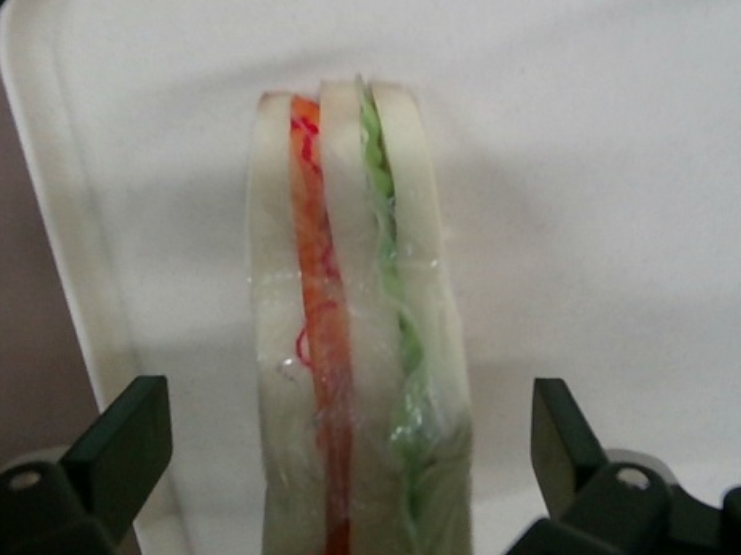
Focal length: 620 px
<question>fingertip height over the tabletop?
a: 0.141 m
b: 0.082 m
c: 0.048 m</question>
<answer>c</answer>
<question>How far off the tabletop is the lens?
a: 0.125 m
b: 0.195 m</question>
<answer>b</answer>
